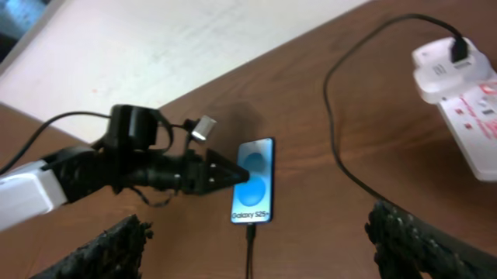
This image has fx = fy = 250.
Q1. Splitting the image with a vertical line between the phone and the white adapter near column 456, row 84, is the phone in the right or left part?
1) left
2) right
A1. 1)

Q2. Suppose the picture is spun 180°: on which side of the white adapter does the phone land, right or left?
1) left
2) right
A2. 2)

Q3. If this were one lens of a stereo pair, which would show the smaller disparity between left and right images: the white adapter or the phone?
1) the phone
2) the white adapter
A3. 1)

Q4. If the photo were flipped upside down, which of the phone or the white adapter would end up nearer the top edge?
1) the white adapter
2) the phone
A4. 2)

